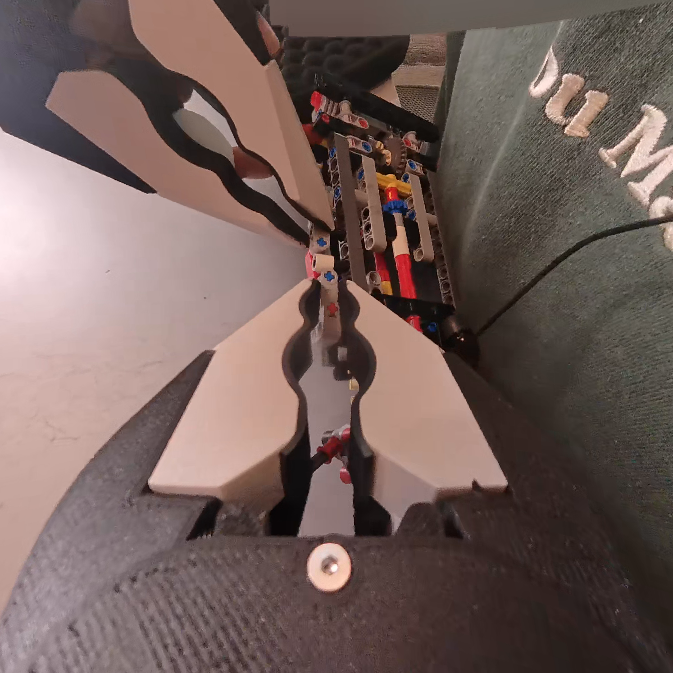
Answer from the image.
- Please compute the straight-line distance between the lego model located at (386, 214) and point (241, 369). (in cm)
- About 13.3cm.
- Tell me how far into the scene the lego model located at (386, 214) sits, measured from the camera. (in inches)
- About 7.5in.
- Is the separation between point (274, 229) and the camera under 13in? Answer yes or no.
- Yes.
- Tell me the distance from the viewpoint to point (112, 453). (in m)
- About 0.070m.
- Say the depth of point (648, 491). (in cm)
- About 9.9cm.
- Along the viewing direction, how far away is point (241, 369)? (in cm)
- About 9.0cm.
